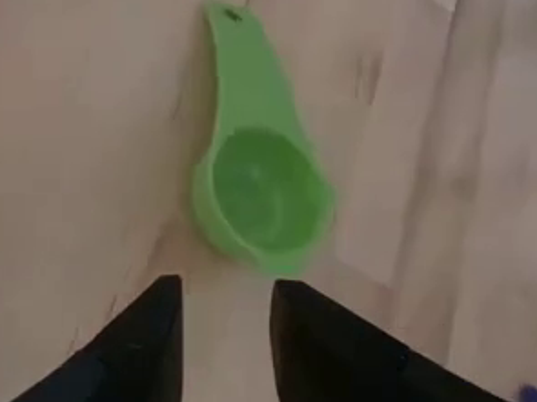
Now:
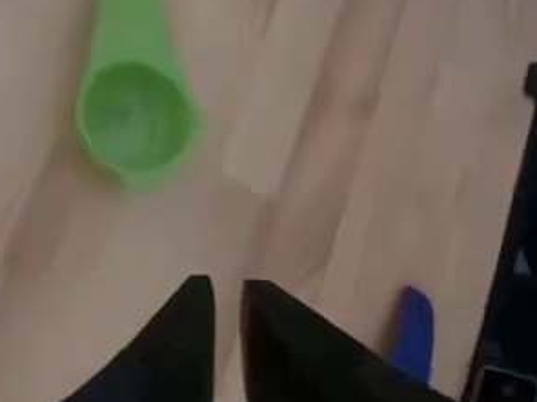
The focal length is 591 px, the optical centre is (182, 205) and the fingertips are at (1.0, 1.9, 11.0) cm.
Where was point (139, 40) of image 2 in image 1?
[263, 104]
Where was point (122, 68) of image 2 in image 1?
[249, 133]
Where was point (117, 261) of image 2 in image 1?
[237, 364]
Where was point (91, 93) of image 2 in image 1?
[219, 161]
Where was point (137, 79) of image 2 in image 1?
[262, 147]
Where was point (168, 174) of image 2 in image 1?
[301, 257]
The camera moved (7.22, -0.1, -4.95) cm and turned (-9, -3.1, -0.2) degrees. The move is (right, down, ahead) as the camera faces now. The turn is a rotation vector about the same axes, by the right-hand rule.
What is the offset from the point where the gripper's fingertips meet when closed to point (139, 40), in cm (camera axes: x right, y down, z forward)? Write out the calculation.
In image 1: (263, 104)
Lens distortion: small
Corrected for the turn = (263, 104) rotated by (9, 3.1, 0.2) degrees = (300, 4)
Shift in x = 300 − 139 = 161 px
Pixels from centre = 300 − 182 = 118 px
Depth = (focal length × move right − pixels from centre × move ahead) ÷ shift = (591 × 7.22 − 118 × (-4.95)) ÷ 161 = (4267.02 − (-584.1)) ÷ 161 = 4851.12 ÷ 161 = 30.1 cm
Right of the camera = (x − centre x) × depth ÷ focal length = (139 − 182) × 30.1 ÷ 591 = -2.2 cm
Down from the camera = (y − centre y) × depth ÷ focal length = (40 − 205) × 30.1 ÷ 591 = -8.4 cm
Offset = (right, down, depth) − fingertips = (-2.2, -8.4, 30.1) − (1.0, 1.9, 11.0) = (-3.2, -10.3, 19.1) cm
Would the fingertips close on that exact spot? no
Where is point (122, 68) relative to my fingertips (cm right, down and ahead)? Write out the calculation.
In image 1: (249, 133)
Lens distortion: small
Corrected for the turn = (249, 133) rotated by (9, 3.1, 0.2) degrees = (285, 35)
Shift in x = 285 − 122 = 163 px
Pixels from centre = 285 − 182 = 103 px
Depth = (focal length × move right − pixels from centre × move ahead) ÷ shift = (591 × 7.22 − 103 × (-4.95)) ÷ 163 = (4267.02 − (-509.85)) ÷ 163 = 4776.87 ÷ 163 = 29.3 cm
Right of the camera = (x − centre x) × depth ÷ focal length = (122 − 182) × 29.3 ÷ 591 = -3.0 cm
Down from the camera = (y − centre y) × depth ÷ focal length = (68 − 205) × 29.3 ÷ 591 = -6.8 cm
Offset = (right, down, depth) − fingertips = (-3.0, -6.8, 29.3) − (1.0, 1.9, 11.0) = (-4.0, -8.7, 18.3) cm
Would the fingertips close on that exact spot? no
